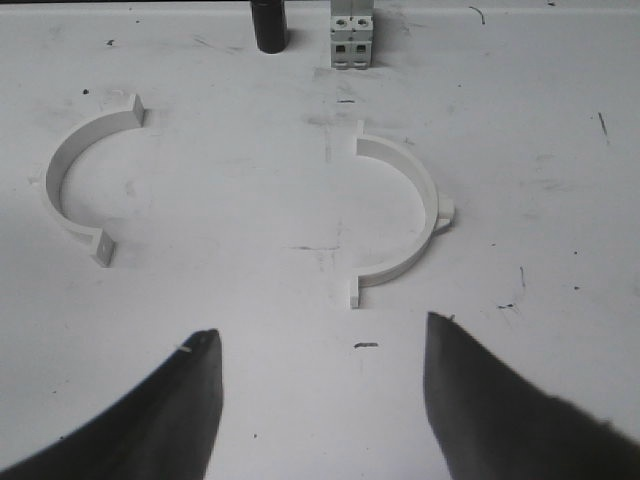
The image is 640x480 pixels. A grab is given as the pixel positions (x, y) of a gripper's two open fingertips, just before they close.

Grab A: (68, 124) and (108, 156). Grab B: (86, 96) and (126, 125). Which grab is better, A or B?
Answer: A

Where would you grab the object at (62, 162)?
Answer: [[37, 206], [73, 185]]

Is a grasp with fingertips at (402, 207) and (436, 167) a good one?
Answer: Yes

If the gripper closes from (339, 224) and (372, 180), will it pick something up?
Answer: No

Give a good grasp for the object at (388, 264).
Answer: [[407, 219], [466, 222]]

